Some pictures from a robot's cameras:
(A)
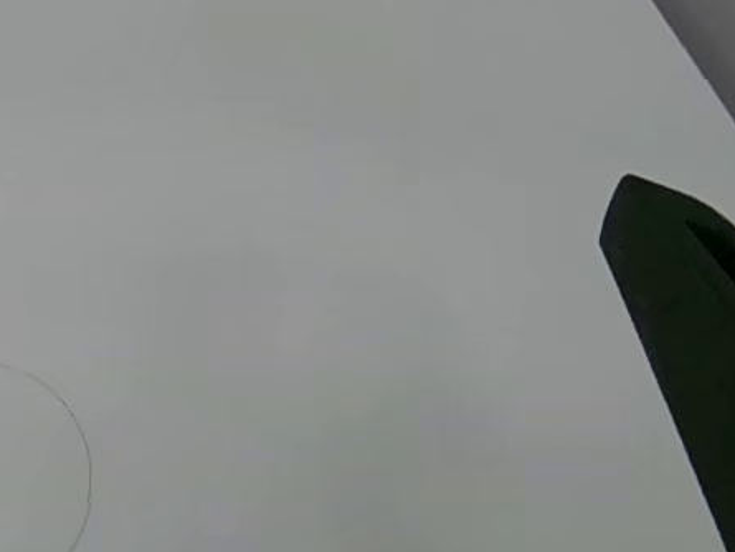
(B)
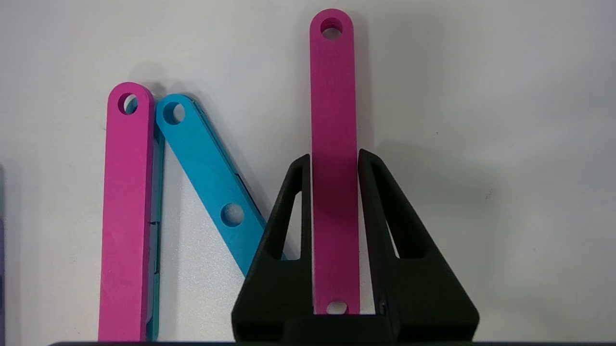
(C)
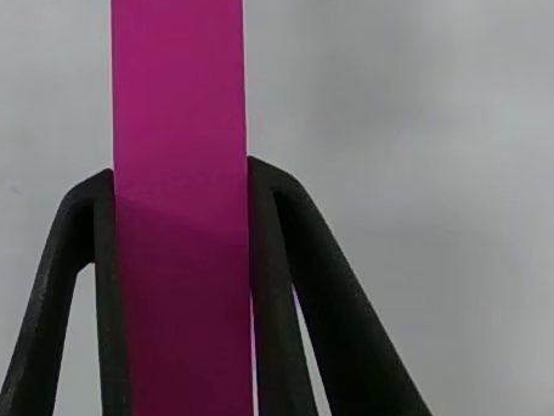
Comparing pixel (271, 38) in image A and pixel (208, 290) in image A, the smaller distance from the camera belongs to pixel (208, 290) in image A.
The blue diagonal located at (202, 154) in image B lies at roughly 5 inches from the camera.
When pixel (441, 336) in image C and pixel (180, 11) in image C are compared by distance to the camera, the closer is pixel (180, 11) in image C.
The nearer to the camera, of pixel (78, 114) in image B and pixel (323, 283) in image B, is pixel (323, 283) in image B.
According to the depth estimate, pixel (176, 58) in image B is 6 inches from the camera.
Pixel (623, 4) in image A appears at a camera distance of 19 inches.
